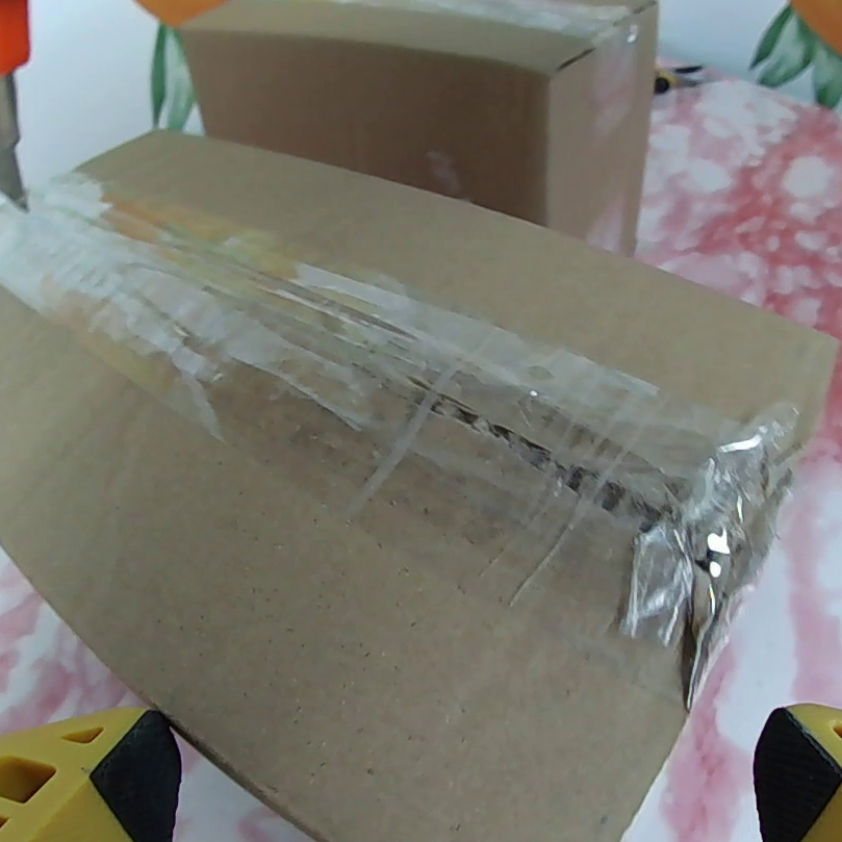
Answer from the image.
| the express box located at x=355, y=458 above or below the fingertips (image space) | above |
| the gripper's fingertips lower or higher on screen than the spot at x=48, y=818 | higher |
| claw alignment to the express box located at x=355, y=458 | 0.011 m left and 0.022 m up |
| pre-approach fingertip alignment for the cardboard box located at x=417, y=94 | 0.003 m left and 0.076 m up |
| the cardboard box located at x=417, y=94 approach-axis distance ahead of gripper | 0.239 m |
